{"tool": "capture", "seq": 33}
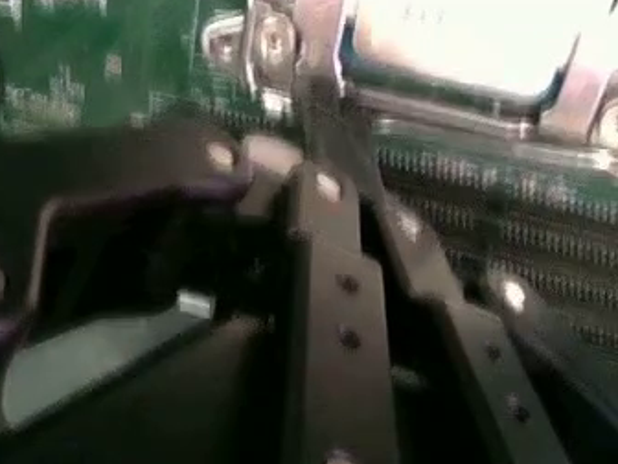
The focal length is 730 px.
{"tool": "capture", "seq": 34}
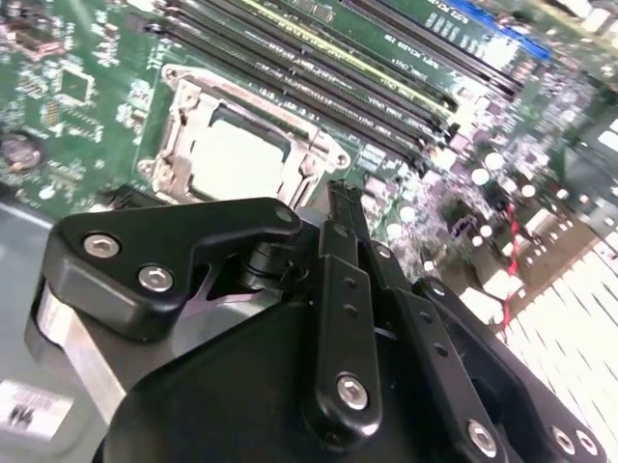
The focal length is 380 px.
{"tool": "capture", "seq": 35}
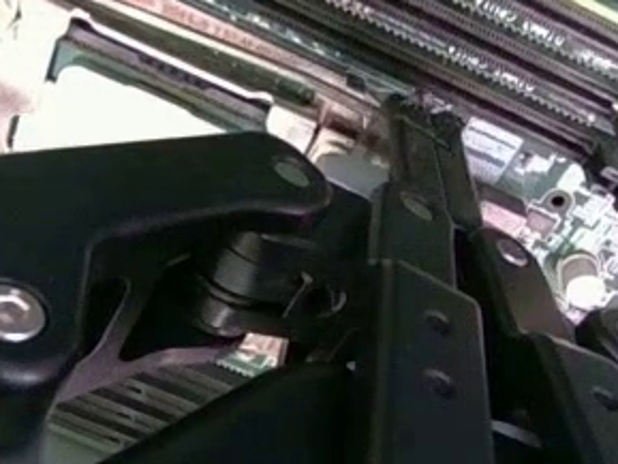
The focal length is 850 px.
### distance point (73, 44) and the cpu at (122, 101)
1.4 centimetres

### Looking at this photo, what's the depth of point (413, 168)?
13.9 centimetres

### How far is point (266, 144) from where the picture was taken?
11.9 centimetres

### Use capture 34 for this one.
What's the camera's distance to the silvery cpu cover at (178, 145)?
19.9 centimetres

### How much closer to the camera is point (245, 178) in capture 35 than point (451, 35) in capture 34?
5.7 centimetres

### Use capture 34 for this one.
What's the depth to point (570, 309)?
17.3 centimetres

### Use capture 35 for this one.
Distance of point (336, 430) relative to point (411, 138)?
7.6 centimetres

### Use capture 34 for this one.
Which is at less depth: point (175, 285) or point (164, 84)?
Point (175, 285)

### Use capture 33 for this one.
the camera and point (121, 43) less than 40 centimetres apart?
Yes

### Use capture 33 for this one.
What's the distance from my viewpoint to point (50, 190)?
8.5 centimetres

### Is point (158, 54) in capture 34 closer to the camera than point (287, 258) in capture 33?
No

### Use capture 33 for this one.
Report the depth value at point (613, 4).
13.0 centimetres

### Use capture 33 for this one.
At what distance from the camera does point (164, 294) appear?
11.1 centimetres

